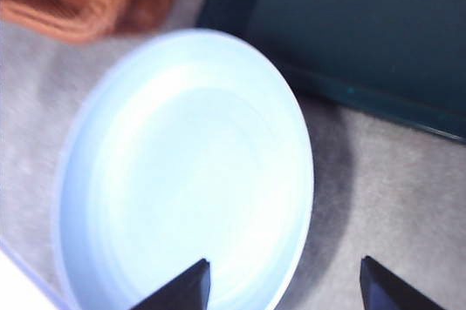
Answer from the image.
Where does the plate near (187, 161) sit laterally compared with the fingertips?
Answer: Left: 2.6 in.
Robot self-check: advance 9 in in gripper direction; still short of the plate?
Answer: No.
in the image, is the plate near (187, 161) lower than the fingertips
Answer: No.
